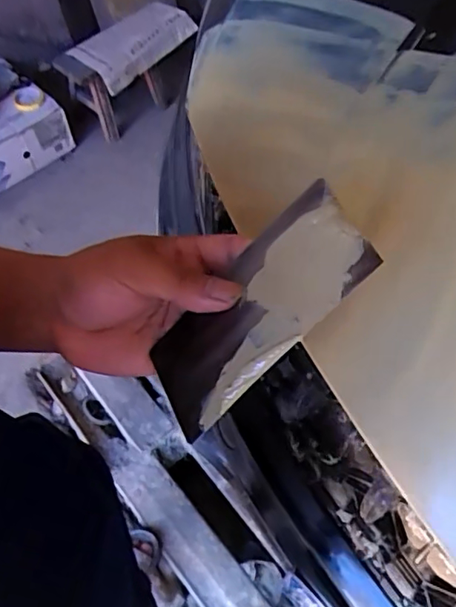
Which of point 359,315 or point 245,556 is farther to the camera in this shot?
point 245,556

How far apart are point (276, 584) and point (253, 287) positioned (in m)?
1.232

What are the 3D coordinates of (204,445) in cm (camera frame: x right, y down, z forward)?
(-4.2, 26.5, 100.2)

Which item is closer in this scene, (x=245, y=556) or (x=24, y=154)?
(x=245, y=556)

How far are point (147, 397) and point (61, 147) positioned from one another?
84.7 centimetres

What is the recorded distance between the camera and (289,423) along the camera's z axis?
0.554 meters

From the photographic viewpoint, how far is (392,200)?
38.0 cm

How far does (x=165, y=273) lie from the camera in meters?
0.288

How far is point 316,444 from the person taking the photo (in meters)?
0.518

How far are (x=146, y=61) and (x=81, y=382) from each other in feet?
3.056

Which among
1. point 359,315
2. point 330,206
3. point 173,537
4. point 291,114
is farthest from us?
point 173,537

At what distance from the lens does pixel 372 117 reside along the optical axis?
16.51 inches

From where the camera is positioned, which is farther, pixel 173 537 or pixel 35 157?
pixel 35 157

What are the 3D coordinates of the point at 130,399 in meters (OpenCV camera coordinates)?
(-0.240, 0.242, 1.364)

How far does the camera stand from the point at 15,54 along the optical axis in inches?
68.60

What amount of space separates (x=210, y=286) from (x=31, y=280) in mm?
108

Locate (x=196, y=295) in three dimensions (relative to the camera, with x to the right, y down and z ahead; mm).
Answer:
(-16, -4, 284)

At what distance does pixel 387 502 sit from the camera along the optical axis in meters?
0.426

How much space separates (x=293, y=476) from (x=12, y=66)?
1.661 m

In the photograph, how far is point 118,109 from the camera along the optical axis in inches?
69.27

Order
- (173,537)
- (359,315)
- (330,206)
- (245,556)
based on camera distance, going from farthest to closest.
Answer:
(245,556), (173,537), (359,315), (330,206)

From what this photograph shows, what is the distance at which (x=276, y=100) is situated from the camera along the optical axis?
46.1 centimetres

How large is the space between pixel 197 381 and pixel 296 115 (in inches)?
10.39
